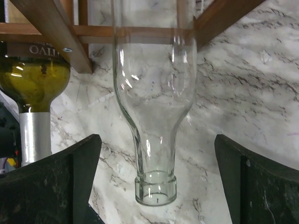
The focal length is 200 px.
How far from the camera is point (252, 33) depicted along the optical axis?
0.164m

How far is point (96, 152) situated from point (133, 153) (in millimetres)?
112

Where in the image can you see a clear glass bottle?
(155, 93)

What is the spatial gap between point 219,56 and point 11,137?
42.7cm

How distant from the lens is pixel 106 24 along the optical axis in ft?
0.891

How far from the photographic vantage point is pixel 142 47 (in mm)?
124

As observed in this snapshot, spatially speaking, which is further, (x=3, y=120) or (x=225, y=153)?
(x=3, y=120)

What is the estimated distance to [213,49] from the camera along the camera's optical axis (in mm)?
185

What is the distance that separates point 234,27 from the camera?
0.173m

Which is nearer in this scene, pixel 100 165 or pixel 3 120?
pixel 100 165

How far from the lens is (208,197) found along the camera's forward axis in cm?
19.2

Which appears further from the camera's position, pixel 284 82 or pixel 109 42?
pixel 109 42

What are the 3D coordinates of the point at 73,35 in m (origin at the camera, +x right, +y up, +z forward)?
(-0.054, 0.055, 0.151)

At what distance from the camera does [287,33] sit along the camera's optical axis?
14.9 centimetres

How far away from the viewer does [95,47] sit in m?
0.288

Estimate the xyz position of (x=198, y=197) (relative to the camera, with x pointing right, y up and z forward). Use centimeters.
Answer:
(4.9, -8.5, 19.8)

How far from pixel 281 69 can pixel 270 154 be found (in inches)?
2.72
